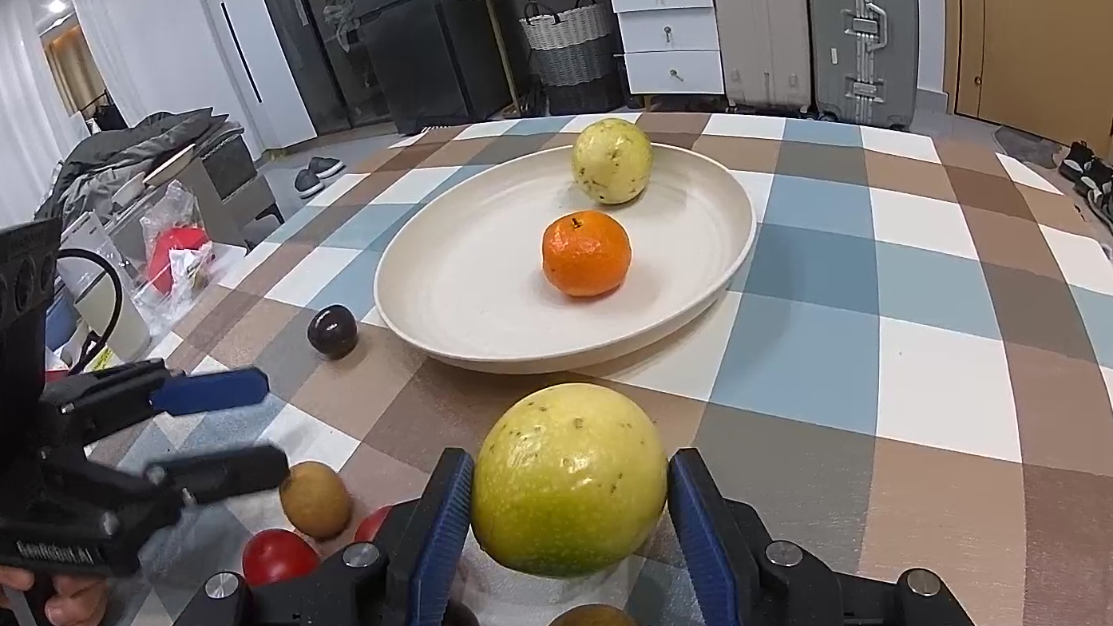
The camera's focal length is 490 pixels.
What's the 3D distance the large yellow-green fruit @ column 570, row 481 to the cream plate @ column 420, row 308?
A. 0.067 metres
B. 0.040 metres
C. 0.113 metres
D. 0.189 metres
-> D
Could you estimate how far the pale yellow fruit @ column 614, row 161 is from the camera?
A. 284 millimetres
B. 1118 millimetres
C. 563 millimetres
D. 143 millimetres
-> A
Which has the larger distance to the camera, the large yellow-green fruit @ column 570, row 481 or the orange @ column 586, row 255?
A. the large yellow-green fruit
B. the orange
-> B
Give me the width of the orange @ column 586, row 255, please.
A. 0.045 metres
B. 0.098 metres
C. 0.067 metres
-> A
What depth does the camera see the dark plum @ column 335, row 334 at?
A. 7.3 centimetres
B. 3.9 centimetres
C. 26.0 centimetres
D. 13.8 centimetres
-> C
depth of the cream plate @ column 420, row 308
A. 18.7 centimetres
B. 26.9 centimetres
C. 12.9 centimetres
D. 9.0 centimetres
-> B
